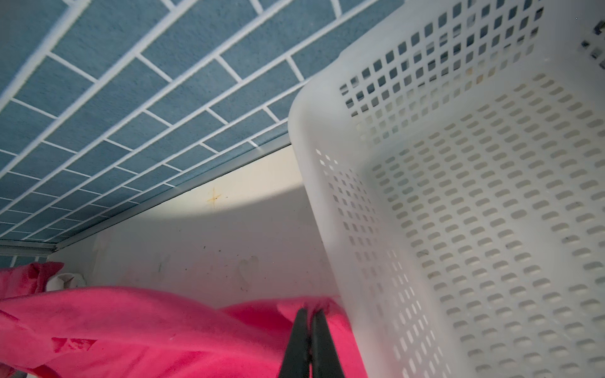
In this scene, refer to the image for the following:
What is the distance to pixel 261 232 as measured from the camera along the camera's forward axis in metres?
0.29

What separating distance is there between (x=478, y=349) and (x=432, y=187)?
13.0cm

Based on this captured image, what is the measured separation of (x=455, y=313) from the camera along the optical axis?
0.592 feet

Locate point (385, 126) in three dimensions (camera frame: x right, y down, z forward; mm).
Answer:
(81, -68, 220)

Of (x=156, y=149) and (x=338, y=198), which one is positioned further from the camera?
(x=156, y=149)

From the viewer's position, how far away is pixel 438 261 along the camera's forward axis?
193 mm

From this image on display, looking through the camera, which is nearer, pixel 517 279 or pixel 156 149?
pixel 517 279

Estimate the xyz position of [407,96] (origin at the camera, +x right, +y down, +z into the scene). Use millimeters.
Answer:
(94, -89, 200)

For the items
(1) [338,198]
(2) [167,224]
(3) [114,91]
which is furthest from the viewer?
(2) [167,224]

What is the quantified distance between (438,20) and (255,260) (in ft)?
0.96

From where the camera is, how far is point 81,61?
20.7 cm

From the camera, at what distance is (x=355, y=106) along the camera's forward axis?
0.641 ft

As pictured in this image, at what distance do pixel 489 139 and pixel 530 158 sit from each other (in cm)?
3.3

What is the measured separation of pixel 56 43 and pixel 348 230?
0.30 metres

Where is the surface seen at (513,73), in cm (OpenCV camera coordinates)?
(19.2, -10.8, 19.8)

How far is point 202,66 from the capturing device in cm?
22.9

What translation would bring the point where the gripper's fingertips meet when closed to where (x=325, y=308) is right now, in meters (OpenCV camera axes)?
(0.012, 0.012, 0.032)

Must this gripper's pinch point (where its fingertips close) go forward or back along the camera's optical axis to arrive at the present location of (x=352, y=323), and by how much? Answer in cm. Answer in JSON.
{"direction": "forward", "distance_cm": 2.3}

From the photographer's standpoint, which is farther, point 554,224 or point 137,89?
point 137,89

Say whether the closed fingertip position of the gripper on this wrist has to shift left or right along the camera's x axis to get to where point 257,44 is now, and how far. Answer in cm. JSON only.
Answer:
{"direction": "left", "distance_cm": 5.0}

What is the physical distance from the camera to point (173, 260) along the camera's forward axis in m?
0.36

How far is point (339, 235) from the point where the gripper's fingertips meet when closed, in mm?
54

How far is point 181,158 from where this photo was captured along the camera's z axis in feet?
1.20

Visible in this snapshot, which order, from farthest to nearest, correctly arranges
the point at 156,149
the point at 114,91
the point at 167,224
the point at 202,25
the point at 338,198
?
1. the point at 167,224
2. the point at 156,149
3. the point at 114,91
4. the point at 202,25
5. the point at 338,198

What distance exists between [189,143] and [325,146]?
0.25 m

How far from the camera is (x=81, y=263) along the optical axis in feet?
1.63

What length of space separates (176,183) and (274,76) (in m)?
0.31
